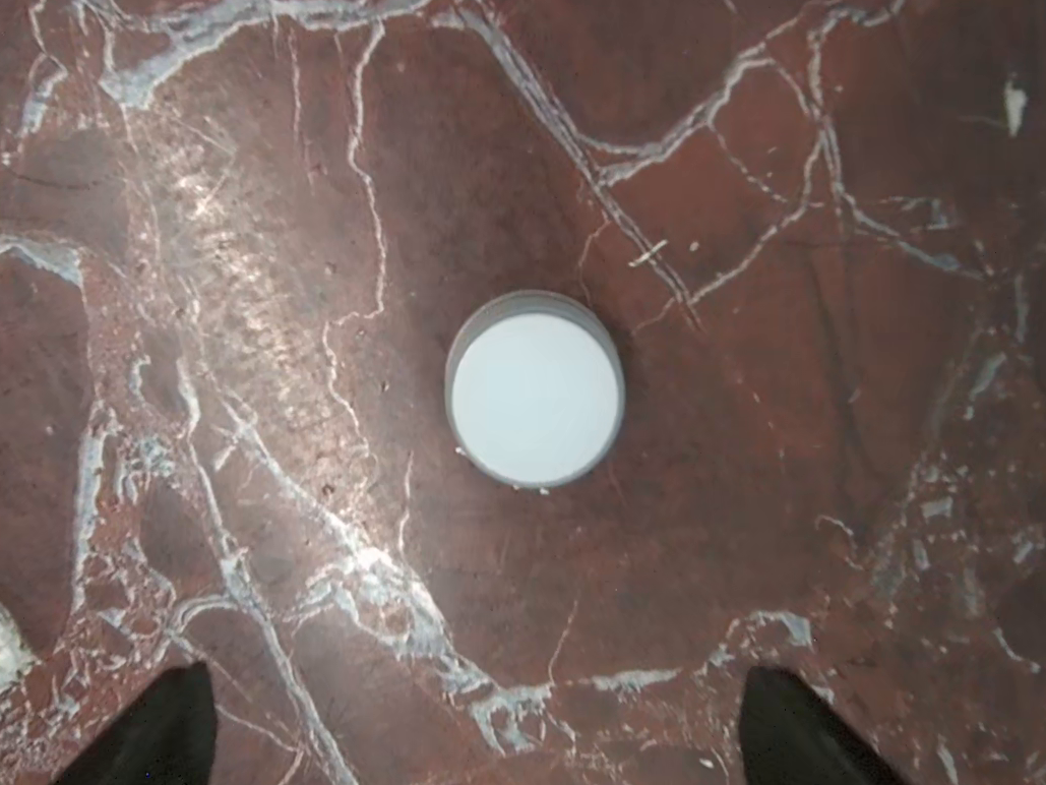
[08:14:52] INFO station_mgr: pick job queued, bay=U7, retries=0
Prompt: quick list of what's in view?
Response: round white cap, veined reddish-brown stone surface, two dark gripper fingertips

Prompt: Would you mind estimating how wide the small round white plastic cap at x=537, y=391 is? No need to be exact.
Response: ~4 cm

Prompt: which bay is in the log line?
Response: U7

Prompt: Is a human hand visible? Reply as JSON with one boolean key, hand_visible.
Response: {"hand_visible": false}

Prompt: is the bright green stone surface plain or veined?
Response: veined, but it's reddish-brown, not green

